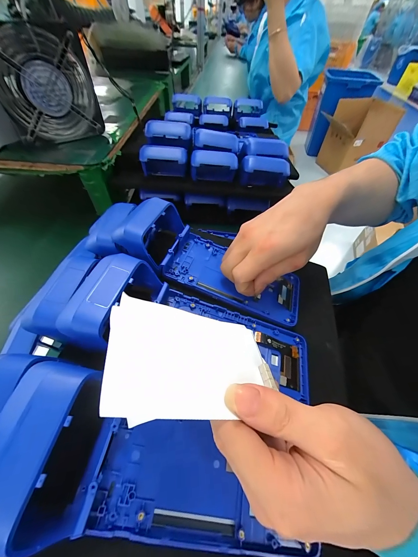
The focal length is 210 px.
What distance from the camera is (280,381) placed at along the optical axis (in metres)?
0.205

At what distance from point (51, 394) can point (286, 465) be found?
13.5cm

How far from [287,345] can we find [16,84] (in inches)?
21.32

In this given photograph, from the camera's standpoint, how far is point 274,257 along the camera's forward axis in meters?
0.208

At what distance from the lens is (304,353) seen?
230mm

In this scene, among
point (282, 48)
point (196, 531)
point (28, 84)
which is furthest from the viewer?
point (282, 48)

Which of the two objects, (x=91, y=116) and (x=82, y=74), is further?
(x=91, y=116)

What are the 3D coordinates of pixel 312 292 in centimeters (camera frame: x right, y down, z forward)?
(14.4, 1.9, 29.9)

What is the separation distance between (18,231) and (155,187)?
0.294 m

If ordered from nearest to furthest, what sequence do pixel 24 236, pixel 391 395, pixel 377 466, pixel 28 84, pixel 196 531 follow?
pixel 377 466, pixel 196 531, pixel 391 395, pixel 28 84, pixel 24 236

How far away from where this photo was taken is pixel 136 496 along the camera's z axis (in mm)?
141

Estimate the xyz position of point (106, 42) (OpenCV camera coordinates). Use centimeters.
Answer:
(-38.9, -89.4, 81.2)

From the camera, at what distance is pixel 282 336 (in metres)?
0.233

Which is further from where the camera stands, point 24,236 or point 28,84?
point 24,236

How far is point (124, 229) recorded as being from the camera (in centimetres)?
22.4

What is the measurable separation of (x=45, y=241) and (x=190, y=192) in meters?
0.320

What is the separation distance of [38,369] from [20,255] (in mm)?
434

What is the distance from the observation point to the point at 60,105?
376 mm

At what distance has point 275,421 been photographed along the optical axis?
118 mm

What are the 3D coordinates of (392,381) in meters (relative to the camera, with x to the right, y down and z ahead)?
(0.195, 0.110, 0.228)

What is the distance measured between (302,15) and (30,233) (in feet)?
3.580

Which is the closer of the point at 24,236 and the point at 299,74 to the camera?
the point at 24,236

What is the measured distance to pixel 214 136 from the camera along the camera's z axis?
375mm
